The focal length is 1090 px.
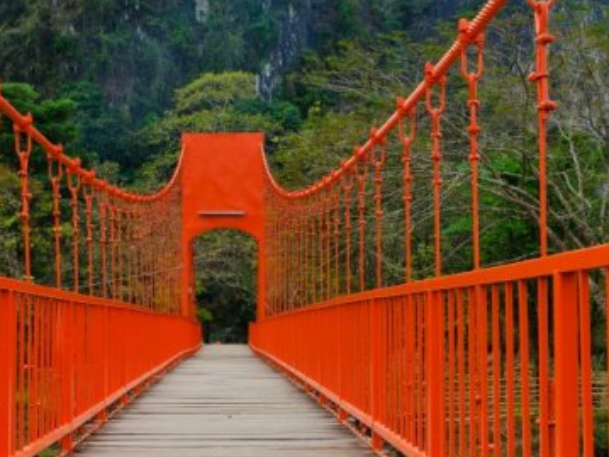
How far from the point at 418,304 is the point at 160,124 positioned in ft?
104

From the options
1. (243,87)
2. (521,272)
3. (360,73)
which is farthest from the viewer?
(243,87)

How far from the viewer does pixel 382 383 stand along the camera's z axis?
406cm

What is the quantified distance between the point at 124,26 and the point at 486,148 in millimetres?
32741

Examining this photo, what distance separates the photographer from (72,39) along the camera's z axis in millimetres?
40670

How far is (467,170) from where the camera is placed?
11660 millimetres

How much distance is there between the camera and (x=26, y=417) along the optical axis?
344cm

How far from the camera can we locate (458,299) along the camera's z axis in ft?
9.25

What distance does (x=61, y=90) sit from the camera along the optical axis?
127ft

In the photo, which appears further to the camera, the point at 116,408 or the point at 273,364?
the point at 273,364

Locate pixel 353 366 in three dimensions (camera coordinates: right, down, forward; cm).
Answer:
(22, 61, 486)

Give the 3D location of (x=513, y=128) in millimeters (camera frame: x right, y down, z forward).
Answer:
(2322, -1119, 12401)

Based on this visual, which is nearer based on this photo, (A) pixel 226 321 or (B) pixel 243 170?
(B) pixel 243 170

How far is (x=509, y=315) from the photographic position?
7.51ft

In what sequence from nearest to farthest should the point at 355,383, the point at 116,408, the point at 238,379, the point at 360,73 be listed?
1. the point at 355,383
2. the point at 116,408
3. the point at 238,379
4. the point at 360,73

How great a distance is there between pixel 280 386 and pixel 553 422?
6.06 metres

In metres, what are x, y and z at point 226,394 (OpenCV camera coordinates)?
(-0.52, 1.09, 7.13)

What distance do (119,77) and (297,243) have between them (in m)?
32.2

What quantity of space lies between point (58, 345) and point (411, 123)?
1683 millimetres

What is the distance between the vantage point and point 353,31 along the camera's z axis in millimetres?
46350

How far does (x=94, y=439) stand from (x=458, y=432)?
2.30m

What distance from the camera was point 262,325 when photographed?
1391 centimetres
